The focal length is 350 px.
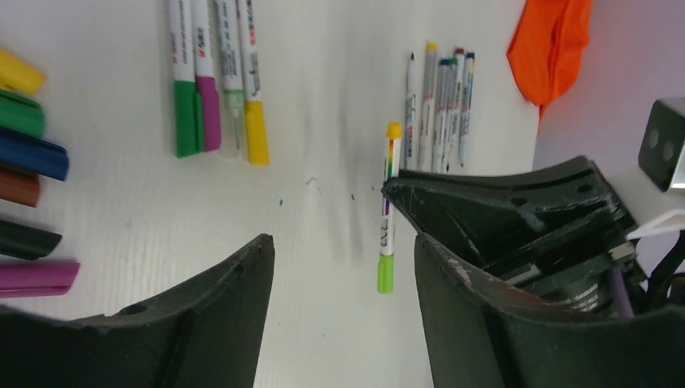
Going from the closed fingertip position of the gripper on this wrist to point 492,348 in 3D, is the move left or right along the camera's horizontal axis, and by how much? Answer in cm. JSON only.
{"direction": "right", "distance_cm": 3.0}

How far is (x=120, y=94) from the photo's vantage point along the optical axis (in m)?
0.17

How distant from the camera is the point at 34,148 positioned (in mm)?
146

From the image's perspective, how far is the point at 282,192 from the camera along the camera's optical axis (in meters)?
0.25

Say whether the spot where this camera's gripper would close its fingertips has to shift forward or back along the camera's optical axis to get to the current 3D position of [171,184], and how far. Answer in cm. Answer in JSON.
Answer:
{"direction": "forward", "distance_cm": 4.6}

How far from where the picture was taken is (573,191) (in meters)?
0.18

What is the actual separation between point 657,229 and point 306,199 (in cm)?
21.1

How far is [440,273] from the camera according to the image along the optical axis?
10.5cm

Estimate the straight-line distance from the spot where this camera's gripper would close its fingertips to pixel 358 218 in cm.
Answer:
16.1

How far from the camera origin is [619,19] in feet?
1.94

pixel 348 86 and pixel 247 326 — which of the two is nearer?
pixel 247 326

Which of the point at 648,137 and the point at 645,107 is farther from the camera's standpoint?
the point at 645,107

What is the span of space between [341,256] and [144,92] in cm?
19.0

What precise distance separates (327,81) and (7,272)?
21.0 centimetres

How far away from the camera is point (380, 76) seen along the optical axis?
30.3 centimetres

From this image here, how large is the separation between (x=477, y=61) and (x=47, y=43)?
1.339ft

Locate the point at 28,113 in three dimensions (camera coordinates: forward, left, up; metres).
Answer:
(0.142, 0.132, 0.034)

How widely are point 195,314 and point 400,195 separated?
0.17 m

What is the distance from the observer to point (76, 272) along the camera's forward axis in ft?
0.54

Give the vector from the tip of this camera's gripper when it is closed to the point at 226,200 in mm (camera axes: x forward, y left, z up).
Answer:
(70, 75, 15)

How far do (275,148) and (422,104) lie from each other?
178 mm

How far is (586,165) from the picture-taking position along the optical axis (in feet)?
0.65

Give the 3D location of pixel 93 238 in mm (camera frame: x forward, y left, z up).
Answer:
(172, 127, -21)

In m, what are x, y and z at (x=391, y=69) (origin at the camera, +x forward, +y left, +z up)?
(0.311, -0.039, 0.113)

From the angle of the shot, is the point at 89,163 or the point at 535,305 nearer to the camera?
the point at 535,305

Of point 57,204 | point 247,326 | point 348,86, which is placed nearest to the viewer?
point 247,326

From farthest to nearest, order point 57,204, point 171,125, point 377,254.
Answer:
point 377,254 → point 171,125 → point 57,204
